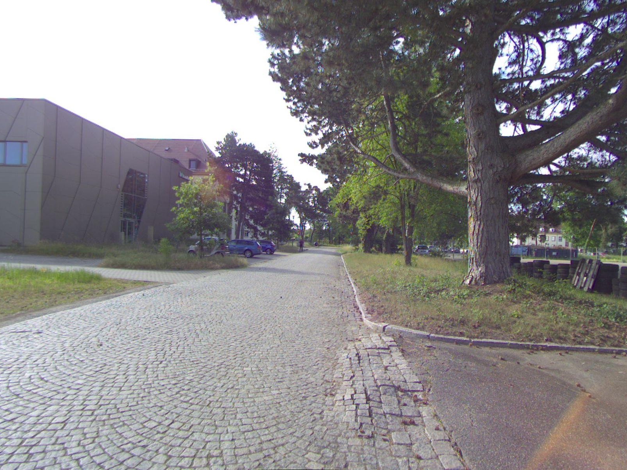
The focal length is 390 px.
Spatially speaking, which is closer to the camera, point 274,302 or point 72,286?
point 274,302

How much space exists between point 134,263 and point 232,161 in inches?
1959

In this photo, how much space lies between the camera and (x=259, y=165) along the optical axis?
6213 cm

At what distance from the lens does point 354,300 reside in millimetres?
9922

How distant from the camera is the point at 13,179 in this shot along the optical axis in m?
26.2

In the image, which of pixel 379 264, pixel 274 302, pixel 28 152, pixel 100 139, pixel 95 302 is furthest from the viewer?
pixel 100 139

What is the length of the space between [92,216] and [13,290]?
2568 centimetres

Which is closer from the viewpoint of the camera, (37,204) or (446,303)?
(446,303)

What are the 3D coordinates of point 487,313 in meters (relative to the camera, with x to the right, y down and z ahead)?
(3.06, 1.33, 6.87)

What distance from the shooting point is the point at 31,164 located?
26068 mm

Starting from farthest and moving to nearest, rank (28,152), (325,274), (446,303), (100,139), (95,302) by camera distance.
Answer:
(100,139), (28,152), (325,274), (95,302), (446,303)

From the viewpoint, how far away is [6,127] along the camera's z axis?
85.9 feet

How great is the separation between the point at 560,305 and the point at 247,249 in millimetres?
27332

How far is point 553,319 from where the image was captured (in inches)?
261

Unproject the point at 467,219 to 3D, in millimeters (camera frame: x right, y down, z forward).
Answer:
(3855, -374, 9802)

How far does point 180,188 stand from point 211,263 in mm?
5673

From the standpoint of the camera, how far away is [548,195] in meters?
14.0

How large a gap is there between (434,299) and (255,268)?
11736mm

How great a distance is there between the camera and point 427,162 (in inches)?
765

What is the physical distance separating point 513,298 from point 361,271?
28.1 feet

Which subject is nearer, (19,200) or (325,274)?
(325,274)

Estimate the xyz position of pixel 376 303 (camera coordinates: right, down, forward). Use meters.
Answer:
(1.32, 1.38, 8.11)

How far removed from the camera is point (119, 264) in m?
16.7
